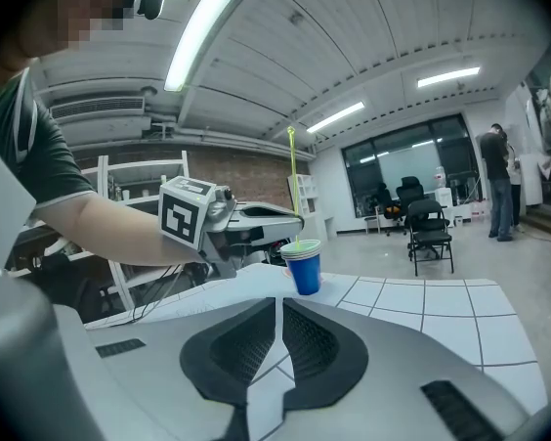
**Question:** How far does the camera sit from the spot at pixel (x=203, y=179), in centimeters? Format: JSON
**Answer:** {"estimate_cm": 241.0}

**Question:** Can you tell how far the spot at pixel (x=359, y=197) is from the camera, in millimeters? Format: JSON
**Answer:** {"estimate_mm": 3945}

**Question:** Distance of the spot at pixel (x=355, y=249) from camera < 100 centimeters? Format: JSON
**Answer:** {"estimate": false}

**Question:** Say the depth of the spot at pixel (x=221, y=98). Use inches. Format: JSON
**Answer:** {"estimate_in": 73.0}

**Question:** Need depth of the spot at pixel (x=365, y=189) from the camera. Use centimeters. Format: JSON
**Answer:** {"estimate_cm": 379.1}

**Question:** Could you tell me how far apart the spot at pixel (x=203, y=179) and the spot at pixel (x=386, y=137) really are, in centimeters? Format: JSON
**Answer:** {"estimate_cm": 458.9}

